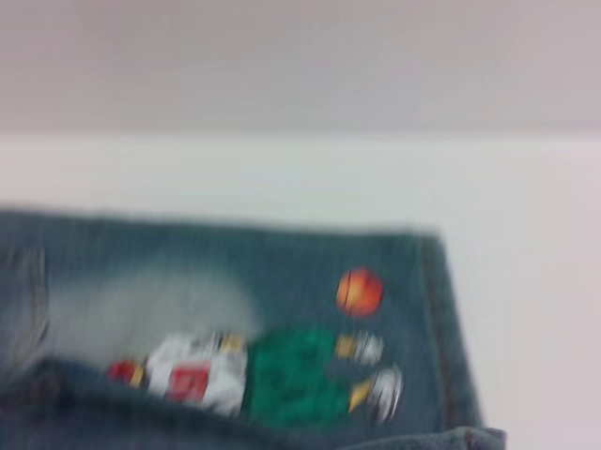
Input: For this image, determine the depth of the spot at (x=449, y=51). Answer in millimetres.
Output: 380 mm
Input: Give me the range from the camera to the spot at (x=294, y=172). Answer in millimetres.
Output: 444 mm
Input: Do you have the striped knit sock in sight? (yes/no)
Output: no
Input: Point to any hem.
Output: (x=441, y=319)
